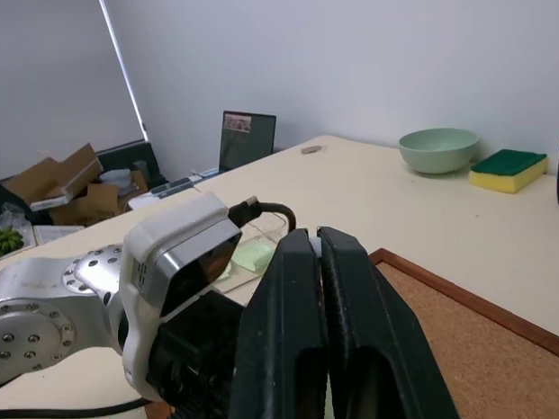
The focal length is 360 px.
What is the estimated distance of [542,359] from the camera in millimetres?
260

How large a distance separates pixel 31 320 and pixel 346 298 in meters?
0.21

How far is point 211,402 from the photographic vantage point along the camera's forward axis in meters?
0.17

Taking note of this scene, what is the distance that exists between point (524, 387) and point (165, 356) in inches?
9.57

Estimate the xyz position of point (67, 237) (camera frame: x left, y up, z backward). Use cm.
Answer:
(40.8, -5.5, -67.0)

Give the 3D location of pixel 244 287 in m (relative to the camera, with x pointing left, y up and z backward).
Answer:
(0.042, -0.093, -0.421)

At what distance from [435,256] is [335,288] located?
1.252 feet

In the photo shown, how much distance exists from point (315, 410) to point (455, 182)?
589mm

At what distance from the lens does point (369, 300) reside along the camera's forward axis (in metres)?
0.07

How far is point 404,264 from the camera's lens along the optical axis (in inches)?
15.17

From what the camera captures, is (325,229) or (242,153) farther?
(242,153)

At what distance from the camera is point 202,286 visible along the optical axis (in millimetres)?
173

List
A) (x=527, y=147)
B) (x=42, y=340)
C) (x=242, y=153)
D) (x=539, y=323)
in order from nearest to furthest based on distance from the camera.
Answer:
1. (x=42, y=340)
2. (x=539, y=323)
3. (x=527, y=147)
4. (x=242, y=153)

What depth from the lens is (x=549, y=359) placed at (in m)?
0.26

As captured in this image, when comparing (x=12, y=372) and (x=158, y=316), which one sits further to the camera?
(x=12, y=372)

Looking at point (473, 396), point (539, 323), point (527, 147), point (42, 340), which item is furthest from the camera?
point (527, 147)

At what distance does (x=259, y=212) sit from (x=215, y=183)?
0.61m

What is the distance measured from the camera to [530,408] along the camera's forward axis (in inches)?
9.07

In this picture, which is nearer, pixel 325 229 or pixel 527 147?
pixel 325 229

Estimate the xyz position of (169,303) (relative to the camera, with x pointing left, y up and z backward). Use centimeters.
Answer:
(4.7, -4.0, -15.0)

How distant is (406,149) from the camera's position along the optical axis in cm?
60.2

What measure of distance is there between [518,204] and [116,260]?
19.80 inches

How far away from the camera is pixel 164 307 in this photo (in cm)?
14.9
